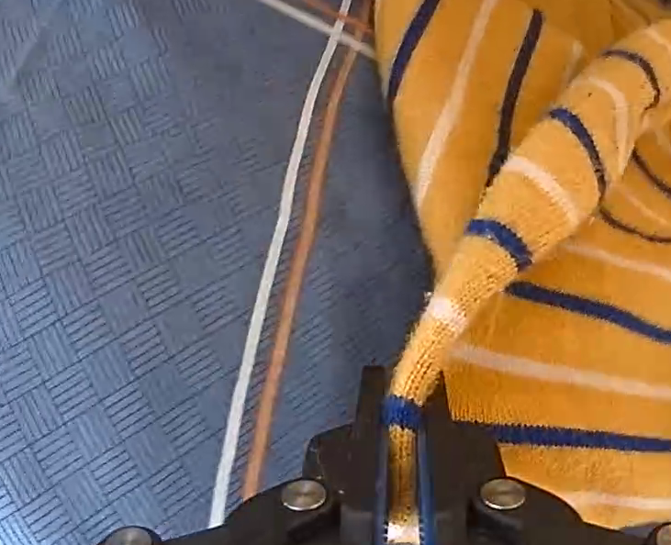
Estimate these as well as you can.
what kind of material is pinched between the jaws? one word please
fabric
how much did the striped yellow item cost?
can't tell from a photo
Does the surface at (365, 215) appear deeper in the image than the spot @ (539, 205)?
yes
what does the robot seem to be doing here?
it seems to be handling some laundry, maybe folding or moving it.
